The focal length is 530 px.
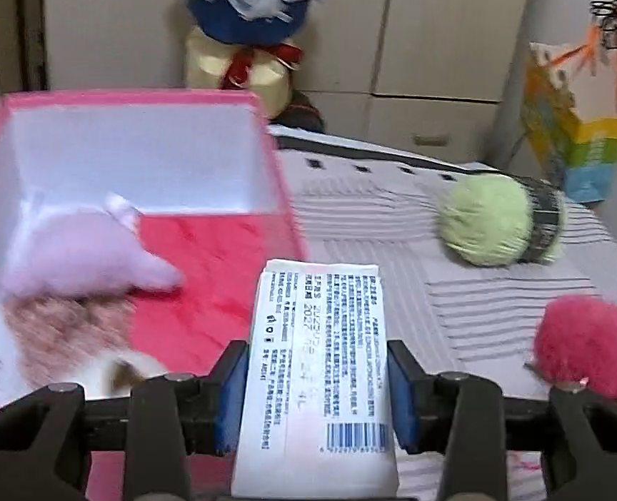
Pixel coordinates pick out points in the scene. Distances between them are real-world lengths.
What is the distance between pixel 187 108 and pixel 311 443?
1.070ft

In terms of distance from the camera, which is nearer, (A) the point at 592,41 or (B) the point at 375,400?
(B) the point at 375,400

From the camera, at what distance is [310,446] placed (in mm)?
123

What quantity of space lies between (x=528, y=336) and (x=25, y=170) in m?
0.431

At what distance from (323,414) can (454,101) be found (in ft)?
3.969

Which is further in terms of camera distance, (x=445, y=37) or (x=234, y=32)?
(x=445, y=37)

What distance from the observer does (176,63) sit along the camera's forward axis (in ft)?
3.359

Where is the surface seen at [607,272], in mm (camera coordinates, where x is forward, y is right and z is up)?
(481, 303, -25)

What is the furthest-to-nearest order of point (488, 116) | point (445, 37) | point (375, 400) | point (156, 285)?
point (488, 116), point (445, 37), point (156, 285), point (375, 400)

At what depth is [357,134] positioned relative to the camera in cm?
122.3

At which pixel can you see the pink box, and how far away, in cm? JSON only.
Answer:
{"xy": [78, 245], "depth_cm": 29.4}

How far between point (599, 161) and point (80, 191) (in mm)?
816

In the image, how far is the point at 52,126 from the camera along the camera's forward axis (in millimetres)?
381

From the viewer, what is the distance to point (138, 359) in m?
0.232

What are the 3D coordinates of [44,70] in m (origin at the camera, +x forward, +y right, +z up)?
(0.989, -0.562, 0.378)

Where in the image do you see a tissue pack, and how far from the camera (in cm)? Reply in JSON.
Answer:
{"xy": [317, 374], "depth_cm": 14.0}

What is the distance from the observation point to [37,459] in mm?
69

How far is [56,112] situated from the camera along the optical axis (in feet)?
1.229

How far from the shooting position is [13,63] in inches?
43.34
